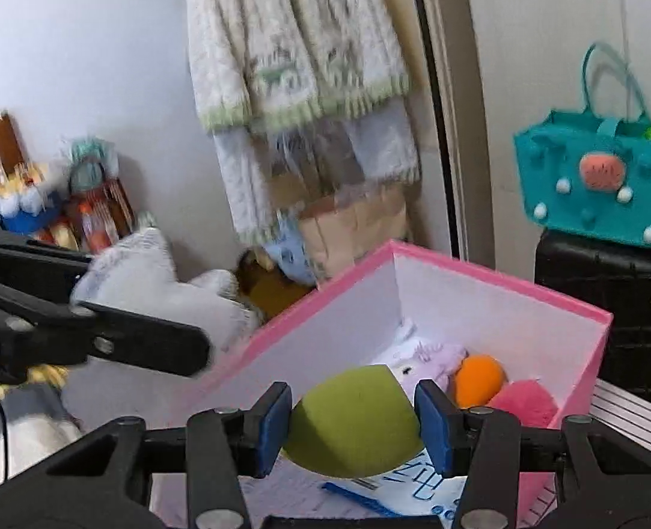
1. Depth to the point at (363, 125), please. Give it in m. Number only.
1.280
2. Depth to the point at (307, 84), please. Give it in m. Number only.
1.028
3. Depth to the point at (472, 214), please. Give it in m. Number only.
1.332
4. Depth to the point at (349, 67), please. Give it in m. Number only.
1.093
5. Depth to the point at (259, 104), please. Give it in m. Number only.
1.023
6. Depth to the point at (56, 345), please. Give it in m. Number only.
0.120
